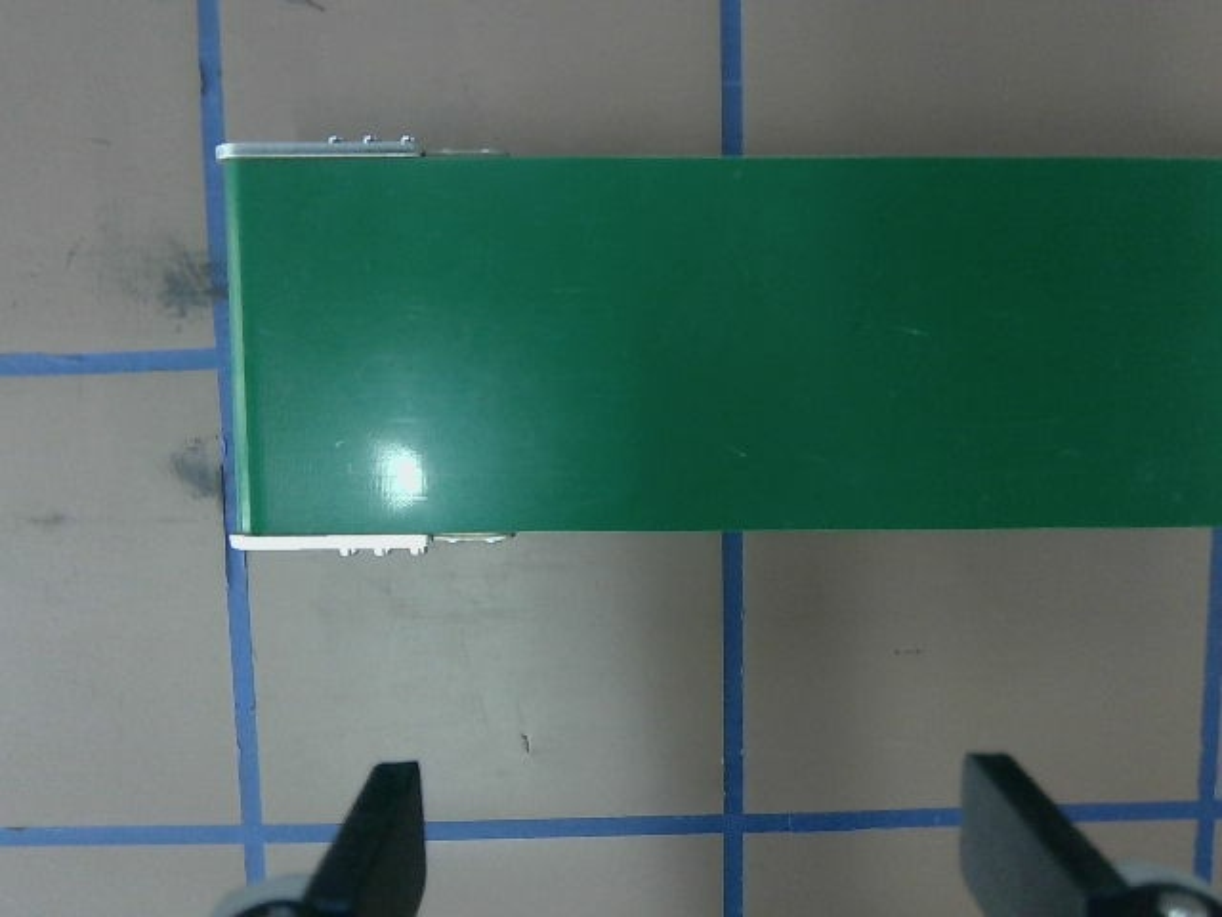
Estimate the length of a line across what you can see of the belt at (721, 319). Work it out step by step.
Real size ≈ 14.7 cm
Edge pixels: (721, 159), (721, 530)
Size in pixels = 530 − 159 = 371 px
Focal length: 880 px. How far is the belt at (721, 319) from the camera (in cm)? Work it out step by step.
Distance = focal length × real size / size in pixels = 880 × 14.7 / 371 = 34.9 cm
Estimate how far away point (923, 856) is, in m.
0.449
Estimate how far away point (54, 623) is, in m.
0.432
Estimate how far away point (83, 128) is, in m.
0.412
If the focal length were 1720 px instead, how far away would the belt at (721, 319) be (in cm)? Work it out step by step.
Distance = focal length × real size / size in pixels = 1720 × 14.7 / 371 = 68.2 cm
